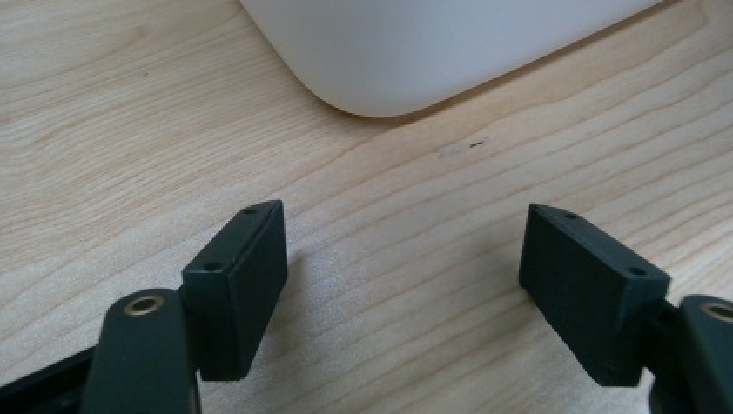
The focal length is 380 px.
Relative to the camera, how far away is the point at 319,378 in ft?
0.309

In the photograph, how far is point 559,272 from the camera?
7.4cm

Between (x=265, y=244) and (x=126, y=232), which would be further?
(x=126, y=232)

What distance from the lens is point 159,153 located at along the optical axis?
0.127m

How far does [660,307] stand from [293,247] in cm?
8.6

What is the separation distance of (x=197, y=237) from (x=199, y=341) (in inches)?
2.08

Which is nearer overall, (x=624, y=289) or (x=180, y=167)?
(x=624, y=289)

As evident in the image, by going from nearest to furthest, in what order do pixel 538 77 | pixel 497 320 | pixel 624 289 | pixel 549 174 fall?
pixel 624 289 → pixel 497 320 → pixel 549 174 → pixel 538 77

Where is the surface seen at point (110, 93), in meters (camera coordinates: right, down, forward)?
(-0.096, -0.043, 0.140)

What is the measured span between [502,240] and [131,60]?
15.5 centimetres

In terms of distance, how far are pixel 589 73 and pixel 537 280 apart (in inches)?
4.10

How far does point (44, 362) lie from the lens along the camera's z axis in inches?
3.73

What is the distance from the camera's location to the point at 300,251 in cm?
11.1

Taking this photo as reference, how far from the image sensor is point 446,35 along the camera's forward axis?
0.102 metres

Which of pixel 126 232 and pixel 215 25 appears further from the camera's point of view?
pixel 215 25

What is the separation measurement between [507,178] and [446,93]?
0.035m

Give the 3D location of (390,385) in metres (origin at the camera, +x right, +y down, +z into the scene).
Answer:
(0.006, 0.044, 0.093)

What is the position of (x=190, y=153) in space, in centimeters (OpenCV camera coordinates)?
(-5.9, -1.8, 12.7)

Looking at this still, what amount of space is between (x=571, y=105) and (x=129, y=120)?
0.527 feet

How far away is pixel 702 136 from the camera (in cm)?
13.2

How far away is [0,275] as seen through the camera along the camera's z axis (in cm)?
10.6

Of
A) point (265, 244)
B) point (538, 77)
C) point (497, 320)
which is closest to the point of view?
point (265, 244)

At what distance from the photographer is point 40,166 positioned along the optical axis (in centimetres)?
12.4
